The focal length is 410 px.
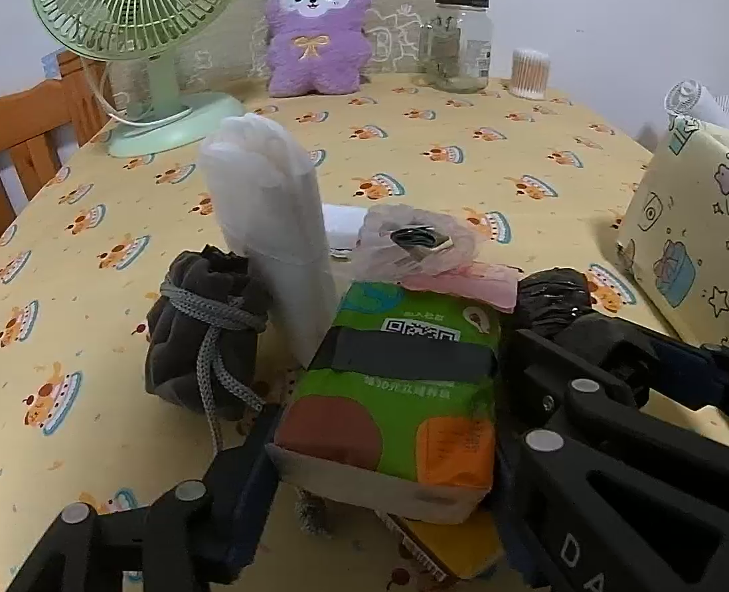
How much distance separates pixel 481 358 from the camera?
0.364 ft

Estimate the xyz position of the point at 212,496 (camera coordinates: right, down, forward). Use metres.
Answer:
(-0.032, 0.041, 0.073)

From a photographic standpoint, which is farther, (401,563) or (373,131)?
(373,131)

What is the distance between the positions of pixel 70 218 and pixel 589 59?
32.12 inches

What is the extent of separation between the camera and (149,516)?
0.063m

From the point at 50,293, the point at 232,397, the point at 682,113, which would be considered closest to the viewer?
the point at 232,397

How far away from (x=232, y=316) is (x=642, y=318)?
0.201m

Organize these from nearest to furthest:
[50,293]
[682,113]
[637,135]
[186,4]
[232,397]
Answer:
[232,397] < [50,293] < [186,4] < [682,113] < [637,135]

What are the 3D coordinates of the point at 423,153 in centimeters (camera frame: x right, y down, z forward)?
(4.9, -12.2, 33.2)

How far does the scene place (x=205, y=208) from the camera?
0.900 feet

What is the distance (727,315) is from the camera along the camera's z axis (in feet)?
0.428

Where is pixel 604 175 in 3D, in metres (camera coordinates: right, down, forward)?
(0.217, -0.112, 0.315)

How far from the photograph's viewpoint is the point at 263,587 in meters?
0.102

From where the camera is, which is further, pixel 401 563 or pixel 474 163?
pixel 474 163

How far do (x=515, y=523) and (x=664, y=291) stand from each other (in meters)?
0.177

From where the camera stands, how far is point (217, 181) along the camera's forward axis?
0.128 metres

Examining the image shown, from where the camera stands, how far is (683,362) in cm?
9.7

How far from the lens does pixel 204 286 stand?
13.0 cm

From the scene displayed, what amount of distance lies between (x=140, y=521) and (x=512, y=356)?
115 mm

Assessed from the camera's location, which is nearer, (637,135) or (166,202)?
(166,202)

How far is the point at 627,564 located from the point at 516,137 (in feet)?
1.338

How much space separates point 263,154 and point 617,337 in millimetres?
119

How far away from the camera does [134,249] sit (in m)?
0.239
